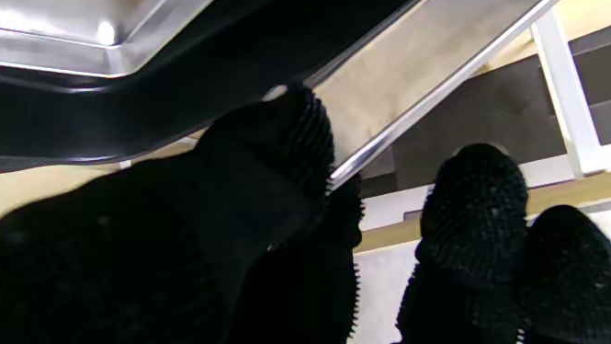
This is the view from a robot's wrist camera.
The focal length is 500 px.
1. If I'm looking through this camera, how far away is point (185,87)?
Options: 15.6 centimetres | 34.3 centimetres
34.3 centimetres
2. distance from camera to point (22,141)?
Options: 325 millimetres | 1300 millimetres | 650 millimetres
325 millimetres
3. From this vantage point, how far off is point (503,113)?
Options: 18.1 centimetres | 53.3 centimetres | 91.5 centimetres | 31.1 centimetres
53.3 centimetres
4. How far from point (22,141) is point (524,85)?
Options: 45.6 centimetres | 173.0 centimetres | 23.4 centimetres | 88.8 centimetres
45.6 centimetres
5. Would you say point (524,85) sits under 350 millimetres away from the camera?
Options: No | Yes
No
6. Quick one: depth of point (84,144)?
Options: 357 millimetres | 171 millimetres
357 millimetres
